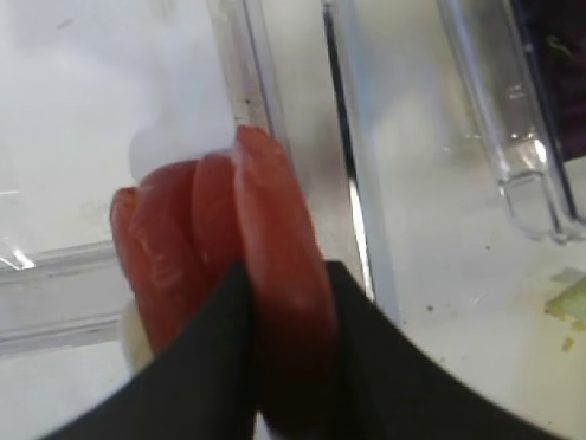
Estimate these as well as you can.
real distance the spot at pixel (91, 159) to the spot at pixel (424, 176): 11.5 cm.
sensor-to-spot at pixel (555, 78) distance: 17.2 cm.
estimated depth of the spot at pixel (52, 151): 19.9 cm.
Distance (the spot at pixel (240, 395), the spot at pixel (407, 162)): 12.7 cm.
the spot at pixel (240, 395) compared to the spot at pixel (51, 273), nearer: The spot at pixel (240, 395).
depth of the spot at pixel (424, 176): 19.6 cm.
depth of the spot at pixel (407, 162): 19.5 cm.
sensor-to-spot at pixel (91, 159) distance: 20.0 cm.
